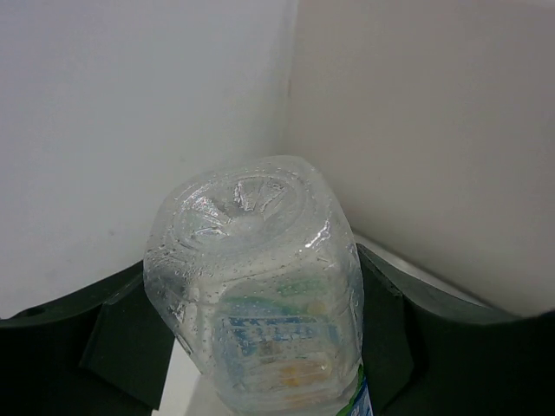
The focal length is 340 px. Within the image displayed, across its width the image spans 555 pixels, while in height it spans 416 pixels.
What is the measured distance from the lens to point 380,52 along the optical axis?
26.33 inches

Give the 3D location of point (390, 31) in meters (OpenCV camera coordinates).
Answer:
(0.208, -0.335, 0.639)

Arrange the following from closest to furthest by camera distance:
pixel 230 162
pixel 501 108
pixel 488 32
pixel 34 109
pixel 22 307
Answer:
pixel 34 109
pixel 22 307
pixel 488 32
pixel 501 108
pixel 230 162

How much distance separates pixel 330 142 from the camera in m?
0.839

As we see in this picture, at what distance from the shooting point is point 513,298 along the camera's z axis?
77.1 centimetres

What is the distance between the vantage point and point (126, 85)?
478 millimetres

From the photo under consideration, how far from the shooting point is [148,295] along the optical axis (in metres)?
0.106

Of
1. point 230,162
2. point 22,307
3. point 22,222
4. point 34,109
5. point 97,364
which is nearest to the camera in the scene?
point 97,364

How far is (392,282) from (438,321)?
0.103ft

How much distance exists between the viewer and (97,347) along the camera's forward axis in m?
0.077

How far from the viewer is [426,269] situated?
2.846 ft

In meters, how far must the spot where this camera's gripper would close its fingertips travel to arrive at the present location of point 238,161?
0.667

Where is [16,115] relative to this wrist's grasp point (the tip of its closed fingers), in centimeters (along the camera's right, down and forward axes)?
(-29.5, -12.5, 23.6)

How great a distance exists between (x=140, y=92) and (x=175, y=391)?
1.541 ft

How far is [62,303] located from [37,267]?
51.5 cm

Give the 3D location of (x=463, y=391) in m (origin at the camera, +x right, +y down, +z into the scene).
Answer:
(0.033, 0.033, 0.060)

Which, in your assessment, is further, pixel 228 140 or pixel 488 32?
pixel 228 140

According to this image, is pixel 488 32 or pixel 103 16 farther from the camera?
pixel 488 32

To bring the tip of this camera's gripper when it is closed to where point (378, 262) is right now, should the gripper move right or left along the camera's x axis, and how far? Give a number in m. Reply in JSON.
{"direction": "right", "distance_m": 0.040}

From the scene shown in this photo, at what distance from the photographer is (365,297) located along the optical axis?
12.0 cm

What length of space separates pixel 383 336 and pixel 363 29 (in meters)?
0.700

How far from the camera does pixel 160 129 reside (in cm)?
56.6

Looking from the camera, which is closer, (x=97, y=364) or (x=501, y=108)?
(x=97, y=364)

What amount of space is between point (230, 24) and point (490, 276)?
76.7cm

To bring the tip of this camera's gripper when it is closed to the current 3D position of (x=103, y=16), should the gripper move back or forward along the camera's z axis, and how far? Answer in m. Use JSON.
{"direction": "forward", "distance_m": 0.260}

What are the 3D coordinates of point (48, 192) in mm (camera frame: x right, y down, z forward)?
(-315, -21, 457)

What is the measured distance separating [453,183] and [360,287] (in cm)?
68.4
